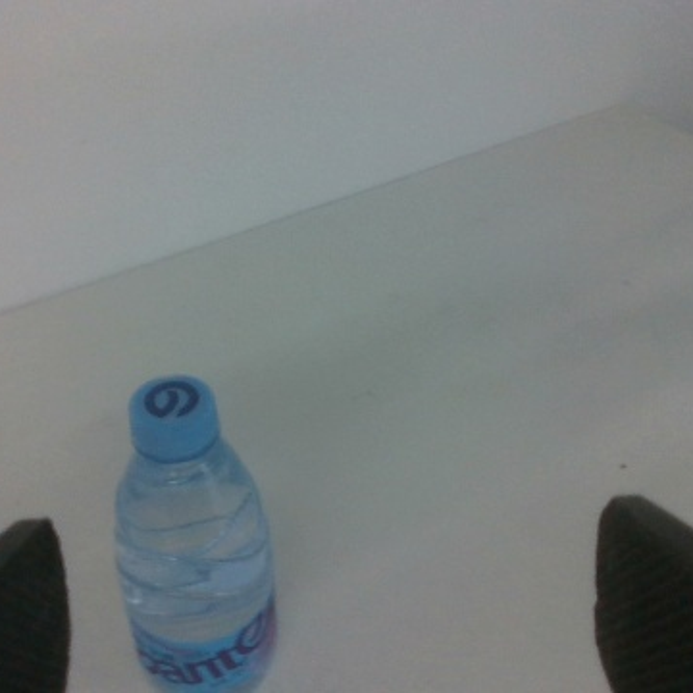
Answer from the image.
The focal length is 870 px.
Is the pixel column number of the blue cap at (172, 410) lower than that of the image's centre column?
(A) yes
(B) no
(A) yes
Would pushing the bottle at (193, 557) toward the gripper mean moving it rightward in the camera's view?
(A) no
(B) yes
(B) yes
If the gripper moved a little to the right in this view, would it get closer to the bottle at (193, 557)?
(A) no
(B) yes
(A) no
